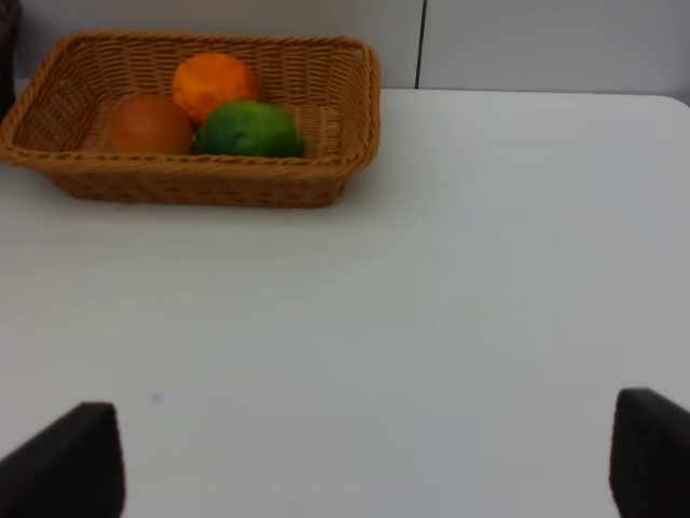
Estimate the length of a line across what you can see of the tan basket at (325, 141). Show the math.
Real span ≈ 29.3 cm
Edges: (9, 112), (380, 124)
Apparent span = sqrt((380 - 9)^2 + (124 - 112)^2) = 371 px
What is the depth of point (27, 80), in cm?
67.5
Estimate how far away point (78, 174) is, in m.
0.499
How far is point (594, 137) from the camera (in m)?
0.625
